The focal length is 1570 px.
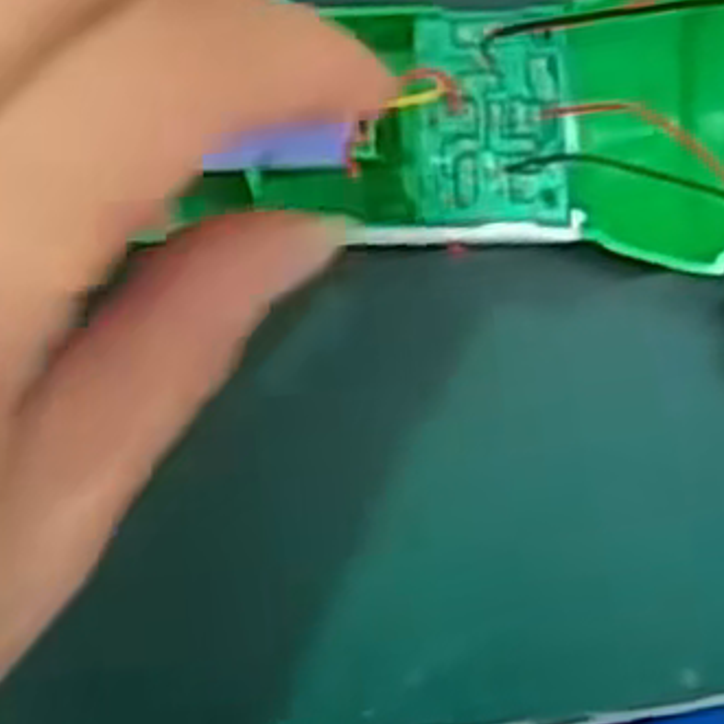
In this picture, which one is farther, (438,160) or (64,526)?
(438,160)

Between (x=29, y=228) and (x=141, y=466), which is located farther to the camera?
(x=141, y=466)

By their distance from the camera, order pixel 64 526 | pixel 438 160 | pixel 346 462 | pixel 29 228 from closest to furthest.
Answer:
1. pixel 29 228
2. pixel 64 526
3. pixel 438 160
4. pixel 346 462

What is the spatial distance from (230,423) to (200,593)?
31 mm

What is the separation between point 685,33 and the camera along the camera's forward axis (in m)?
0.284

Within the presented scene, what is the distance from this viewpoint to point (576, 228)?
0.868 ft

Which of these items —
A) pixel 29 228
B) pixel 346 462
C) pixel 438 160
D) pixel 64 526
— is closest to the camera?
pixel 29 228

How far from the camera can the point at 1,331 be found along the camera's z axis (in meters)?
0.168

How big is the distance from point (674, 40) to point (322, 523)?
4.32 inches

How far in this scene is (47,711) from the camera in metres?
0.291

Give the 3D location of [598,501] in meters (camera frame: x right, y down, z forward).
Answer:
(0.044, 0.025, 0.298)

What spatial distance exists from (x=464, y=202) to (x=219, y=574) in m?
0.083

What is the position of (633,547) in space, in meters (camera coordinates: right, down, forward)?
(0.050, 0.034, 0.299)

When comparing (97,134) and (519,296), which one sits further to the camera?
(519,296)

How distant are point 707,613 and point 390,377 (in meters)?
0.073

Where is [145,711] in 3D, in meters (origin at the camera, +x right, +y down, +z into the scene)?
(-0.039, 0.063, 0.293)

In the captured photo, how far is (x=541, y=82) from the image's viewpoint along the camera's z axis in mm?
264

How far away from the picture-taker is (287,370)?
289 mm

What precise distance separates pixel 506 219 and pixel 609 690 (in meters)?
0.093

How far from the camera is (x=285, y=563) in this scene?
293 mm

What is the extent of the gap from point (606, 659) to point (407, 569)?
40 millimetres

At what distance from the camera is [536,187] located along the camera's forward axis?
0.264 m

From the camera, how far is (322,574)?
293mm
